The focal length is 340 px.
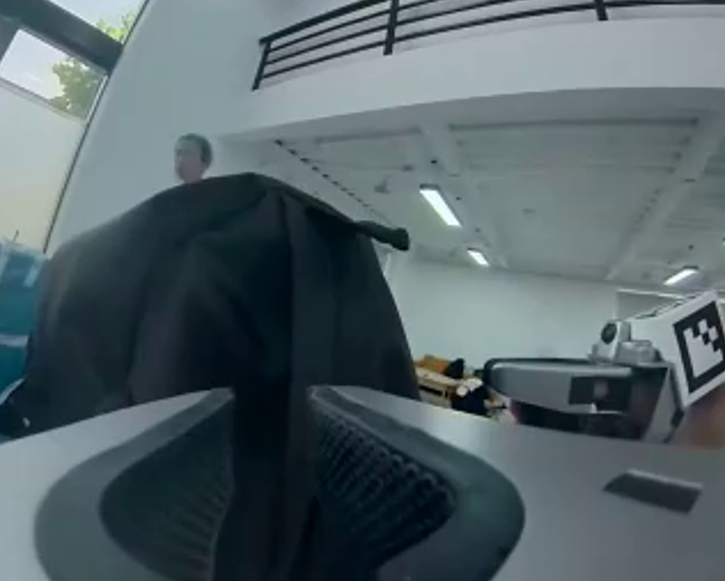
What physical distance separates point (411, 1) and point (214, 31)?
1.881 metres

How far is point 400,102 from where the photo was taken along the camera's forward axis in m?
2.122

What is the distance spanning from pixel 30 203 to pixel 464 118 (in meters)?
3.282

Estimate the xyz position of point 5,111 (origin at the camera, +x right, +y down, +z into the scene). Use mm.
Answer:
(-2560, -1240, 1426)

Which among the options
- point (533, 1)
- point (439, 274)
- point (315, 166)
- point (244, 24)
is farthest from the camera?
point (439, 274)

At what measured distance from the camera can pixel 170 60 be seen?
2.272m

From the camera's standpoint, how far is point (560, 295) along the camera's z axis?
203.42 inches

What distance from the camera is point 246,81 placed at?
2.935 metres

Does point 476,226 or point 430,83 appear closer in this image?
point 430,83

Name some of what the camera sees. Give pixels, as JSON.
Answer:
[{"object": "wide strap", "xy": [271, 556]}]

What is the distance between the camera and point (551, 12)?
5.996 ft

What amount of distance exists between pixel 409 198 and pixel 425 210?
0.324 meters

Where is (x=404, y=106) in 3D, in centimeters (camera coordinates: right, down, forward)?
(32.8, -118.9, 212.2)

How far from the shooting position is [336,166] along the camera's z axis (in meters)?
3.658

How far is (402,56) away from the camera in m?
2.154

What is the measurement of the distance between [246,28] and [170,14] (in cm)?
86.3

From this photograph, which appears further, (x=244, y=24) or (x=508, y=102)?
(x=244, y=24)

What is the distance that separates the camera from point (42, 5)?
129.6 cm
